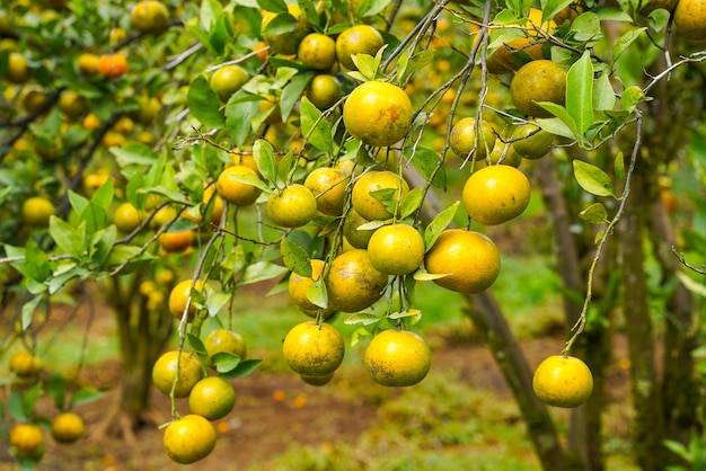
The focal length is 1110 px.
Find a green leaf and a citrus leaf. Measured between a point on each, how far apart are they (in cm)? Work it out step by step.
Green leaf: pixel (581, 92), depth ≈ 104.4 cm
Citrus leaf: pixel (315, 126), depth ≈ 108.2 cm
Gap in the image plane ≈ 25.3 cm
Depth gap = 108.2 - 104.4 = 3.8 cm
Total distance = √(gap in the image plane² + depth gap²) = √(25.3² + 3.8²) = 25.6 cm
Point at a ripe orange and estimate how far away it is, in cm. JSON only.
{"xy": [464, 260], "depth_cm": 104.5}
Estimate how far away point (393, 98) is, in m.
1.02
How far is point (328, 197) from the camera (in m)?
1.11
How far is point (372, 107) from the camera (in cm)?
101.9
